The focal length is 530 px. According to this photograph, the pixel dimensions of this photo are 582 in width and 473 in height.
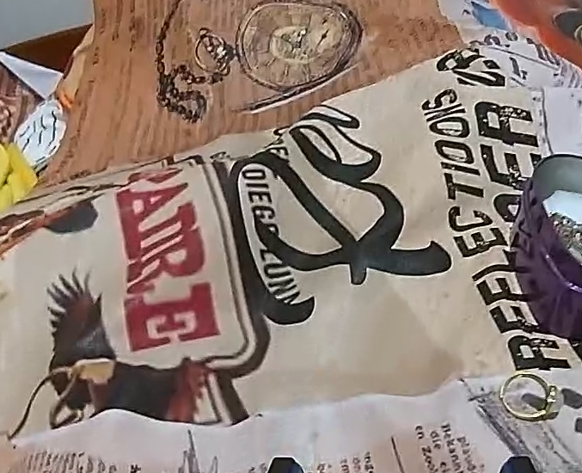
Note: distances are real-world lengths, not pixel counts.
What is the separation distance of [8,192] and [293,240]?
1.153ft

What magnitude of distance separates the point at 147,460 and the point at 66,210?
0.155 metres

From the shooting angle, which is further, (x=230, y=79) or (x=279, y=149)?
(x=230, y=79)

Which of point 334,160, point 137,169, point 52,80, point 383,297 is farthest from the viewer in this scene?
point 52,80

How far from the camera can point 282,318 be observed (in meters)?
0.223

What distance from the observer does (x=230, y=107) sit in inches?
19.58

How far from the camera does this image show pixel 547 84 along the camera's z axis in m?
0.400

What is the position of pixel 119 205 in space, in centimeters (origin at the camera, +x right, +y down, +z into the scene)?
(-8.8, -1.8, 26.2)

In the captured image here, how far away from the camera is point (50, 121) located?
56.8 cm

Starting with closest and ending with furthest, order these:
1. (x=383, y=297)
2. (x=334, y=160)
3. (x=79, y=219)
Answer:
(x=383, y=297) < (x=79, y=219) < (x=334, y=160)

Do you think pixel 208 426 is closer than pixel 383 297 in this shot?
Yes

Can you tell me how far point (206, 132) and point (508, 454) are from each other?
0.406 metres

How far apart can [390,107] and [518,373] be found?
0.217 metres

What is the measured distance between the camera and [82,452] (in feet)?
0.534

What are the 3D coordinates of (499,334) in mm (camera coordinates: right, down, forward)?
(78, 36, 184)

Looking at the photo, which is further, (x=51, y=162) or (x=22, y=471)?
(x=51, y=162)

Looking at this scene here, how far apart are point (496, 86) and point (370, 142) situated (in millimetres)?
108

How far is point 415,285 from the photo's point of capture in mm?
219

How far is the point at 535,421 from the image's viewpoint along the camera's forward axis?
0.152m

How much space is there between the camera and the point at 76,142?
0.508 metres

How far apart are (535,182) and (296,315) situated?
0.401 ft

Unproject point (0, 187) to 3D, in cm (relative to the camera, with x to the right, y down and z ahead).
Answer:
(-28.7, -6.0, 46.4)

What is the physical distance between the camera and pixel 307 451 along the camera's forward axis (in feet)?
0.530
